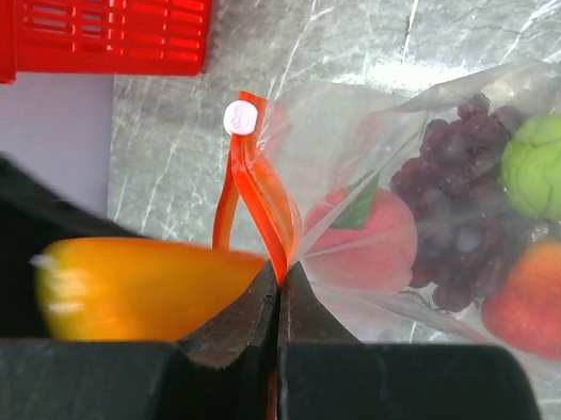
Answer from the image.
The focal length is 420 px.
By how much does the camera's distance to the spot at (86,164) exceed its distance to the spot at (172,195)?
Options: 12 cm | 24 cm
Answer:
12 cm
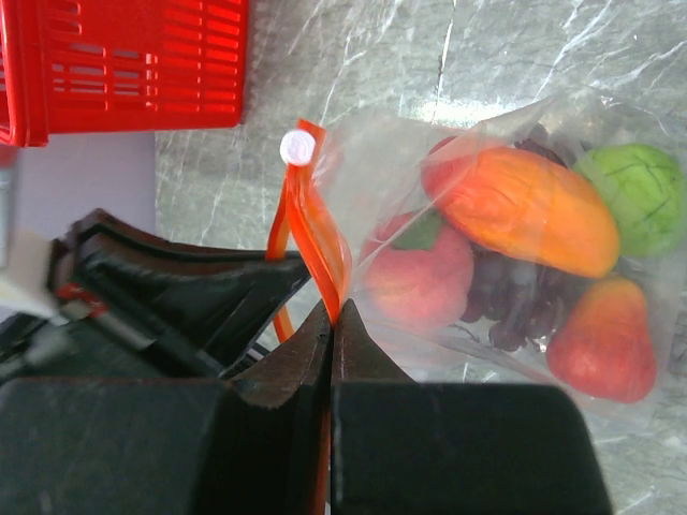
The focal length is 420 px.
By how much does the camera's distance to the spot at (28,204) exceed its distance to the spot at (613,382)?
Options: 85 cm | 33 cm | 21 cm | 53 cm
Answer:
33 cm
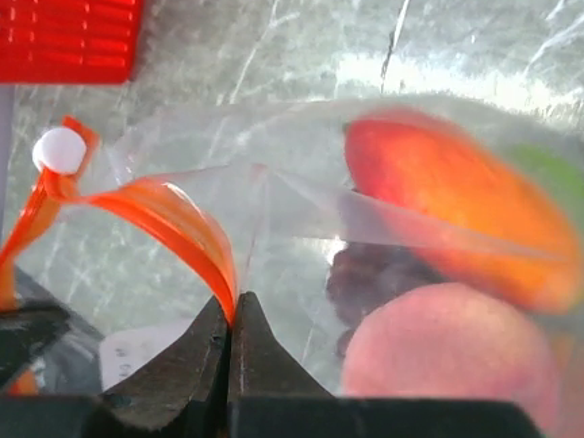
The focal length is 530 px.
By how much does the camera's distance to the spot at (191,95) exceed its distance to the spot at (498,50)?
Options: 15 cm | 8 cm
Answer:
15 cm
